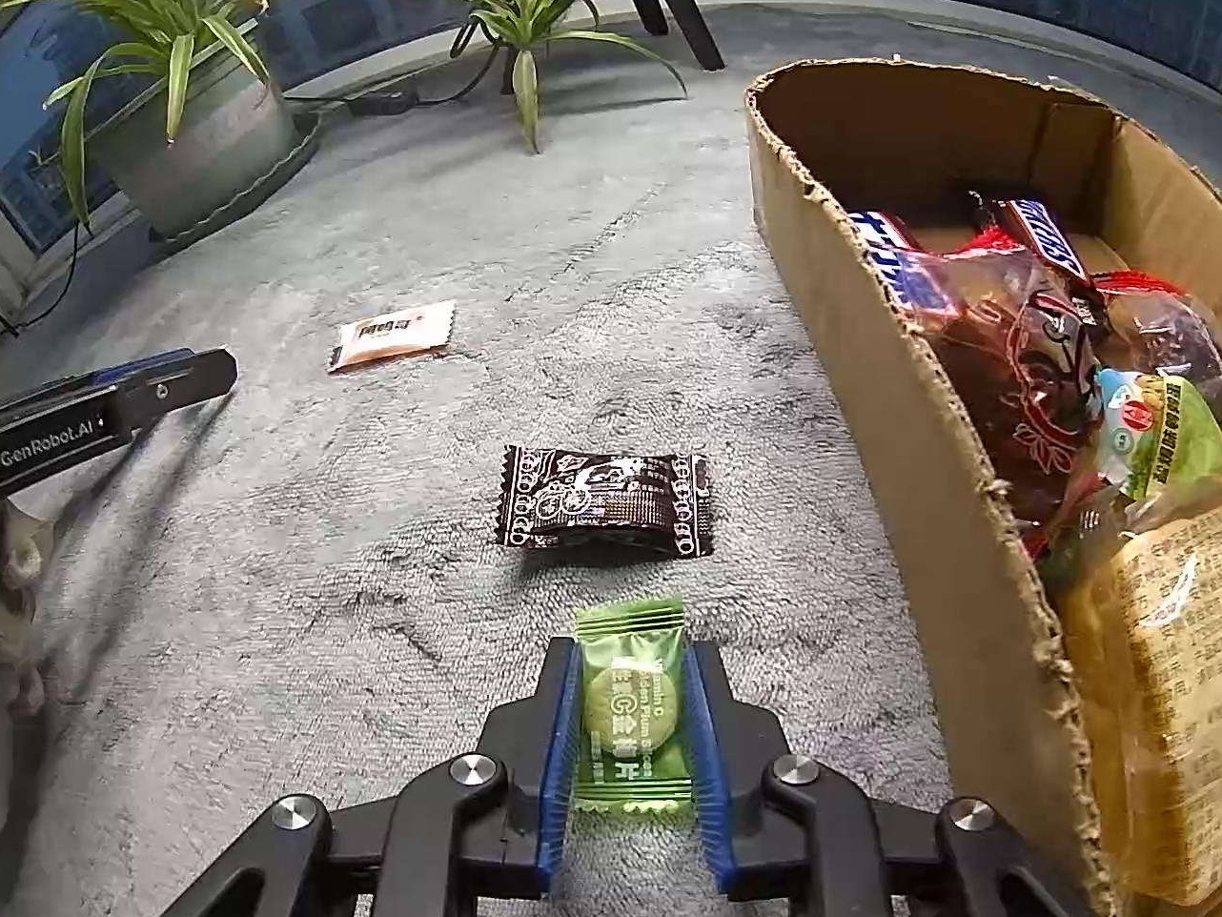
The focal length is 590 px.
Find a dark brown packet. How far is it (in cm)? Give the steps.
Location: (608, 501)
Edge pixels: (499, 497), (712, 507)
Size in pixels = sqrt((712 - 499)^2 + (507 - 497)^2) = 213 px
Physical size: about 5.3 cm
Distance from the camera = focal length * physical size / size in pixels = 590 * 5.3 / 213 = 14.7 cm
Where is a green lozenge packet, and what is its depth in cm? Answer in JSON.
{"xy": [629, 707], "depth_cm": 12.2}
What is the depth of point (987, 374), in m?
0.103
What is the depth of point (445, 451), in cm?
16.7
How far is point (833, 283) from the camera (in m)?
0.117
